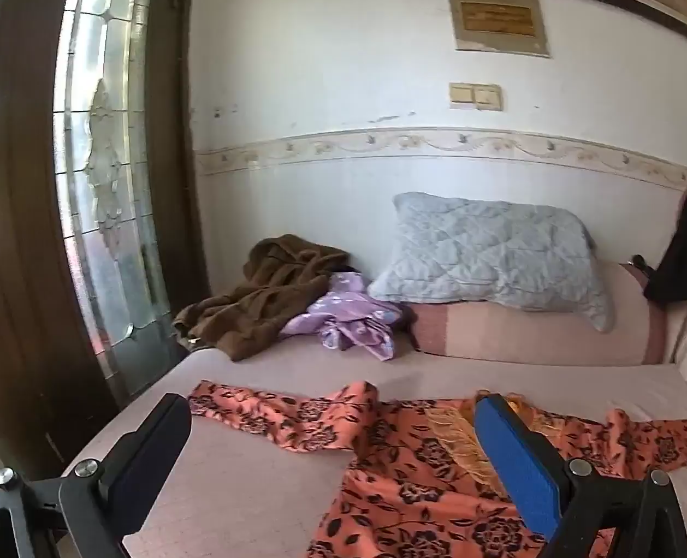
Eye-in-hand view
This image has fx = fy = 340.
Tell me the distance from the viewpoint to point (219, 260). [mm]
approx. 1323 millimetres
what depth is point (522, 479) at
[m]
approx. 0.069 metres
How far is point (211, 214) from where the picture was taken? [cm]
approx. 128.3 centimetres
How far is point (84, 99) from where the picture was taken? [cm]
approx. 62.4 centimetres
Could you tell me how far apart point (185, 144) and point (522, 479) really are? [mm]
approx. 1365 millimetres
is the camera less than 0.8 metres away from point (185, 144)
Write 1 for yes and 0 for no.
0
